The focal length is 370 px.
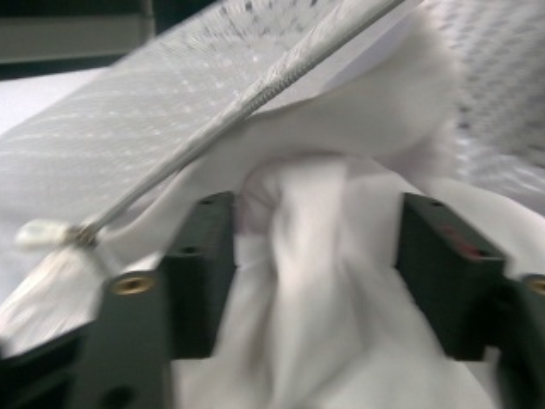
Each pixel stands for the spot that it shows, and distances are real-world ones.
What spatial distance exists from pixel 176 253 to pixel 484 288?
61 mm

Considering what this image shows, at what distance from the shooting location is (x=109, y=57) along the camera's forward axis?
151.3 centimetres

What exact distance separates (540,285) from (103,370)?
75 mm

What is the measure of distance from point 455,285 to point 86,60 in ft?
5.588

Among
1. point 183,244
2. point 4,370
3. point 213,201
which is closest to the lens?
point 4,370

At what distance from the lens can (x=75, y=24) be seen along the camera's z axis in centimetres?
138.9

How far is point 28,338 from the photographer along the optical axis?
13.5 centimetres

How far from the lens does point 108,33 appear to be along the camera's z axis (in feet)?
4.809

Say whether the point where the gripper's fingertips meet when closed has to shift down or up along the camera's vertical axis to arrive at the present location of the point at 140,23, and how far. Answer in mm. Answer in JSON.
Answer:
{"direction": "up", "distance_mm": 749}

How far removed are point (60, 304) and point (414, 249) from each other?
133 mm

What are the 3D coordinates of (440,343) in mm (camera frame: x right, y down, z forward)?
(37, 31, 80)

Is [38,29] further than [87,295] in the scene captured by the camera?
Yes

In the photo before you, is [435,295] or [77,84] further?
[77,84]

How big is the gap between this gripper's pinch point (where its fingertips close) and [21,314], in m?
0.116

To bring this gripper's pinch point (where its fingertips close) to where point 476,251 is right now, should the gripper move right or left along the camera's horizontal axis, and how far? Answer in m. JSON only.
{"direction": "right", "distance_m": 0.028}

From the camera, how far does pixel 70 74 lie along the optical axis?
0.370 metres

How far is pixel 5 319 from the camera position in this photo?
0.139 meters

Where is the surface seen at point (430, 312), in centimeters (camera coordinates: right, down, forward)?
(3.6, 2.5, 8.4)

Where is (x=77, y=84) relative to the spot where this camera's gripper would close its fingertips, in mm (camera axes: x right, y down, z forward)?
(-197, -121, 240)

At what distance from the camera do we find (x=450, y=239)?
78 mm

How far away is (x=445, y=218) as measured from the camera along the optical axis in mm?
87

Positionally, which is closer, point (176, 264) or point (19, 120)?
point (176, 264)

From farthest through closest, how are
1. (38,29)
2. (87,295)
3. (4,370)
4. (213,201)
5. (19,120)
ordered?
(38,29) > (19,120) > (87,295) > (213,201) > (4,370)

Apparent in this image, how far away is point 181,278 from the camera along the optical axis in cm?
7.5

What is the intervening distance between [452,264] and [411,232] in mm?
19

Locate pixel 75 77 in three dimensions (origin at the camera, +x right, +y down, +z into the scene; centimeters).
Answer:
(-19.3, -12.5, 36.6)
